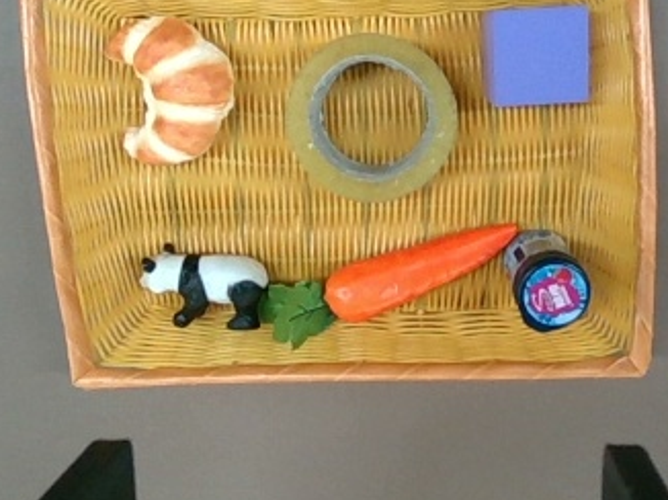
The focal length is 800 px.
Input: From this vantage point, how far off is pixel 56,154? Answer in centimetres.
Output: 53.9 centimetres
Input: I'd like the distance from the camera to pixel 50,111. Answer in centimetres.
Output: 53.1 centimetres
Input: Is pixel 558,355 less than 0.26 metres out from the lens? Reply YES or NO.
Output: NO
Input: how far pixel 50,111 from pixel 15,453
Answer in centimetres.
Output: 28.3 centimetres
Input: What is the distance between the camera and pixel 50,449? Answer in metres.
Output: 0.652 metres
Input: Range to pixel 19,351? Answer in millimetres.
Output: 635 millimetres
